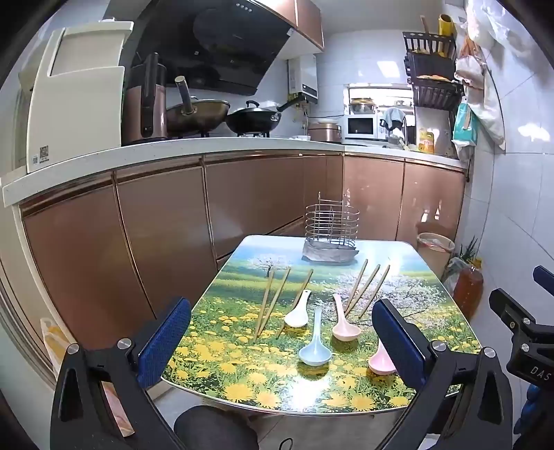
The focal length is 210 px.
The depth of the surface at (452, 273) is 96.8 centimeters.
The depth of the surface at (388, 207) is 135.1 centimeters.
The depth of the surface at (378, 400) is 20.9 centimeters.
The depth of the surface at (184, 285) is 58.1 centimeters.
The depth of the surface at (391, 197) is 131.5 centimeters.
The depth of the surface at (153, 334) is 7.4 centimeters.
